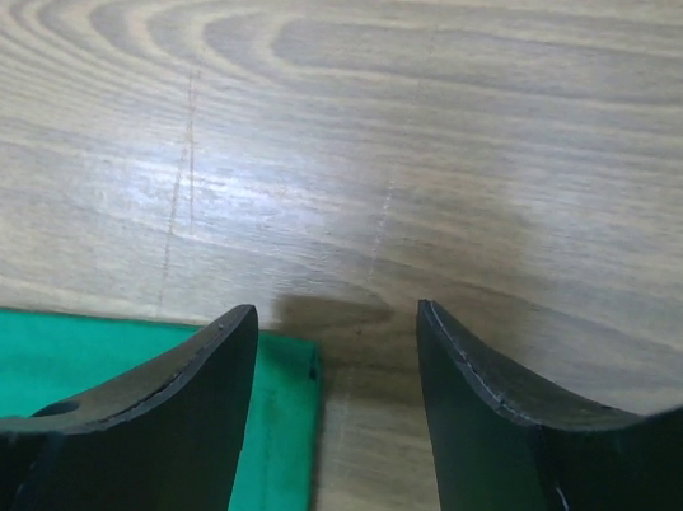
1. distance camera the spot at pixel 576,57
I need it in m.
0.134
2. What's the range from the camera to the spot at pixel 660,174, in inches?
5.2
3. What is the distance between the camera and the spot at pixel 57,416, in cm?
7.1
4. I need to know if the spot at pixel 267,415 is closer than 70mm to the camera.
No.
